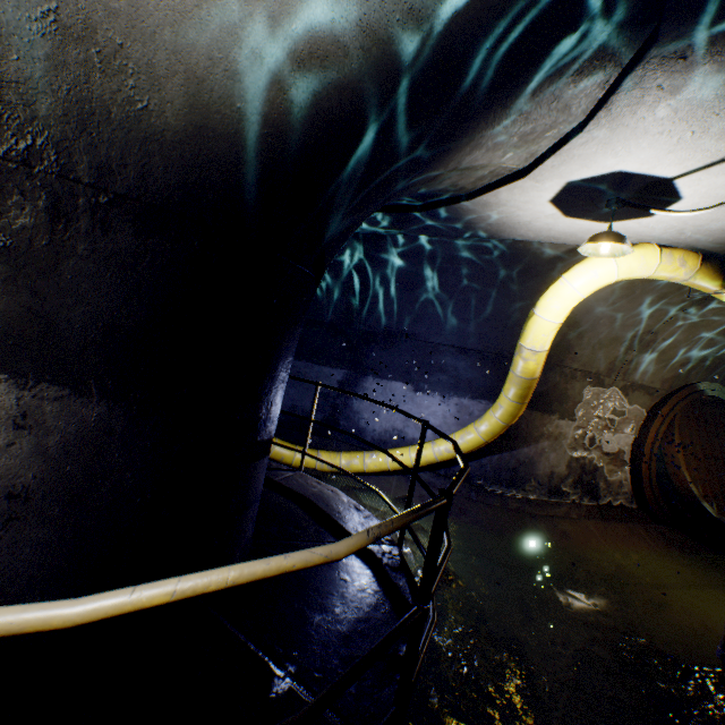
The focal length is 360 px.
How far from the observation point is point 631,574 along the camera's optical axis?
580cm

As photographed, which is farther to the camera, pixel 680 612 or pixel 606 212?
pixel 680 612

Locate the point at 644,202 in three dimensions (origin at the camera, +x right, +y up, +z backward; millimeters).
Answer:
(2738, 1559, -3525)

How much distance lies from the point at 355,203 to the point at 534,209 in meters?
2.64

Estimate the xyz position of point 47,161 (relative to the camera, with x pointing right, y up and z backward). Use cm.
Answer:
(-130, 83, -149)

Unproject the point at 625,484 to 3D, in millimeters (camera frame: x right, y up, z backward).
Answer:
(5384, -2489, -7410)

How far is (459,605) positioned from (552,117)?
486 cm

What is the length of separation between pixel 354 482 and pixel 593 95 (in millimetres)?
6503

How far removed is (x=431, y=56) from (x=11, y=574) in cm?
330

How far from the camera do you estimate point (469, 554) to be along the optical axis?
218 inches

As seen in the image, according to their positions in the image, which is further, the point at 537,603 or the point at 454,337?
the point at 454,337

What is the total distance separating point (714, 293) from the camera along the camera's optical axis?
4.60m

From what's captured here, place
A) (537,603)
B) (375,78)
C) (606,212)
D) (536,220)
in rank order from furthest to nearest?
(537,603)
(536,220)
(606,212)
(375,78)

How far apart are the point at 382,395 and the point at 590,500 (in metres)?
4.61

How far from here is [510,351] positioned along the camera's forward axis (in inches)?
261

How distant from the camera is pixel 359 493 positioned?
262 inches

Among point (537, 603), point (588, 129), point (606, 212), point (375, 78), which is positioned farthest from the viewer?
point (537, 603)

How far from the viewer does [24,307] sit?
1.59 m

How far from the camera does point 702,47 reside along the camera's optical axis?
195 cm

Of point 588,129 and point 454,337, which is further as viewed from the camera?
point 454,337

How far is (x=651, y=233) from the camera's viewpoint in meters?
4.12

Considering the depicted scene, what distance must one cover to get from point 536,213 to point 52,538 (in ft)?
16.4

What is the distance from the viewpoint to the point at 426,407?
7.34m
